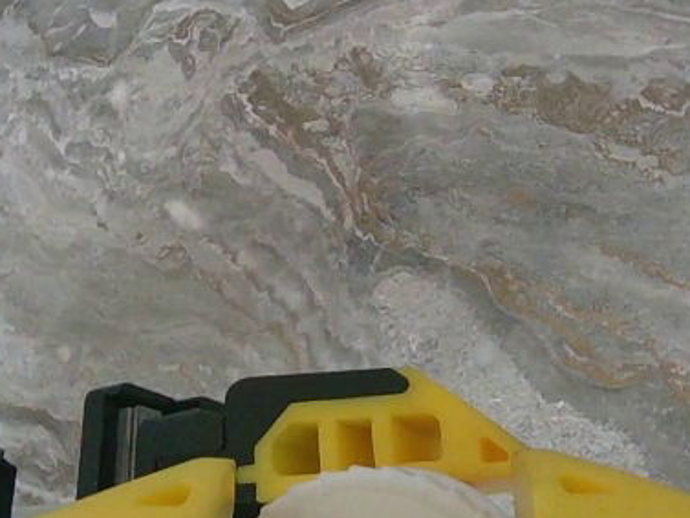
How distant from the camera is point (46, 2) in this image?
538 mm

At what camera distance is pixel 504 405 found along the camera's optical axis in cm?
32.0

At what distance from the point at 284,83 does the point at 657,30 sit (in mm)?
204

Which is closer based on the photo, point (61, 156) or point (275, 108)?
point (275, 108)

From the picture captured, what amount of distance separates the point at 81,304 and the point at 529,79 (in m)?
0.297

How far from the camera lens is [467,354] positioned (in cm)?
33.3

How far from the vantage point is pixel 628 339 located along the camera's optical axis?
30.3 cm

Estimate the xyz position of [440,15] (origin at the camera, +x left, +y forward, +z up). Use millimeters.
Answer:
(-52, 381, 133)

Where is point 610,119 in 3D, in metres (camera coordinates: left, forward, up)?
(-0.124, 0.327, 0.065)

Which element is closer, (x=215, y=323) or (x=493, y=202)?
(x=493, y=202)

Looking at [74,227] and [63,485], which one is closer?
[63,485]

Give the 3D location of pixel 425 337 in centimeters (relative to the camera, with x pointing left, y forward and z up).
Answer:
(-3.9, 34.3, -3.7)

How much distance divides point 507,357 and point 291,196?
14.9 centimetres

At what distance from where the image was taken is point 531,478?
3.24 inches

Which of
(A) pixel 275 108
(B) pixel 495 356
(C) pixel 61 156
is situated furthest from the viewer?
(C) pixel 61 156

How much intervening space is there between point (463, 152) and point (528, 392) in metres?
0.121

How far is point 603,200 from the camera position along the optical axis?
1.051 ft

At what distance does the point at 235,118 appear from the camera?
1.404ft

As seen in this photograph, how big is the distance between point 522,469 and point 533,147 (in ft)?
0.905

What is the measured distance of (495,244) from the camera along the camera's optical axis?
1.110 feet

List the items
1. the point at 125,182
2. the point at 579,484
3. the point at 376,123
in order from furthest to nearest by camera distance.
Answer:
the point at 125,182, the point at 376,123, the point at 579,484

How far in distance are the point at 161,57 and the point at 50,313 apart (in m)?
0.180

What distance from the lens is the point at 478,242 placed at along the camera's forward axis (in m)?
0.342
